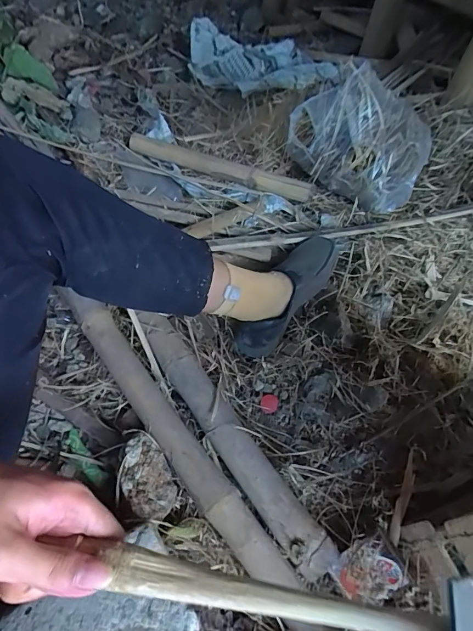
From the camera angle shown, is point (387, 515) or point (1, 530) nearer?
point (1, 530)

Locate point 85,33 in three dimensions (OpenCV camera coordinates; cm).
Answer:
(-48.8, -91.0, 125.3)

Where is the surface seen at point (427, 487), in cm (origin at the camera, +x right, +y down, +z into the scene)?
(27.7, 25.0, 56.3)

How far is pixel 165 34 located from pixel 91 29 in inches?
9.45

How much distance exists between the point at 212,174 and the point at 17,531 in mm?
823

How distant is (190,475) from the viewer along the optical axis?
0.51 meters

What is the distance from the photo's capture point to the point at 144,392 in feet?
1.86

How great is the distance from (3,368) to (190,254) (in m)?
0.27

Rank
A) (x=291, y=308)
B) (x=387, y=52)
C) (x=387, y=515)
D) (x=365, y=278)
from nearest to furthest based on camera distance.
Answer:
(x=387, y=515), (x=291, y=308), (x=365, y=278), (x=387, y=52)

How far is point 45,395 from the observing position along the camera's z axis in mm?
558

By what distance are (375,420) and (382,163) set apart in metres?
0.51

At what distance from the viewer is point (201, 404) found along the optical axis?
566 millimetres

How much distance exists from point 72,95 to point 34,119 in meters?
0.24

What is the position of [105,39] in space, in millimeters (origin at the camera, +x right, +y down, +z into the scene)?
(-426, -898, 1263)

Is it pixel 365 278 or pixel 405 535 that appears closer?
pixel 405 535

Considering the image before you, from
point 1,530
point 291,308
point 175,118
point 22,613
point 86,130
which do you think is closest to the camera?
point 1,530

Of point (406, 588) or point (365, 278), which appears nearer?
point (406, 588)

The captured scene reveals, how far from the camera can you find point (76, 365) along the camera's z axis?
0.62m

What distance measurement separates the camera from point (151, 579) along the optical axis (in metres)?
0.22

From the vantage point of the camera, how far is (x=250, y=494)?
50.6 centimetres

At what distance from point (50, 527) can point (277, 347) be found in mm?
500

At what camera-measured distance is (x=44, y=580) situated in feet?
0.67

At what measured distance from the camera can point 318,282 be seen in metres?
0.70
